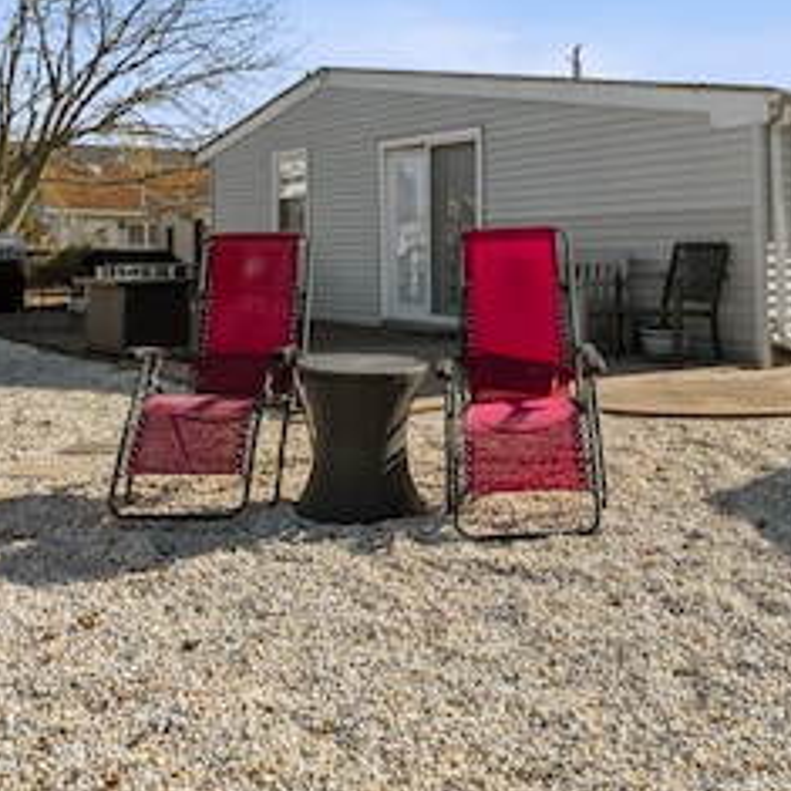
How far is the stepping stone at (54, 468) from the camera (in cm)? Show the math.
Edge pixels: (10, 466), (88, 471)
Real size ≈ 38.6 cm
Apparent size = √((88 - 10)² + (471 - 466)²) = 78 px
Focal length ≈ 1060 px
Depth = focal length × real size / apparent size = 1060 × 38.6 / 78 = 524.6 cm
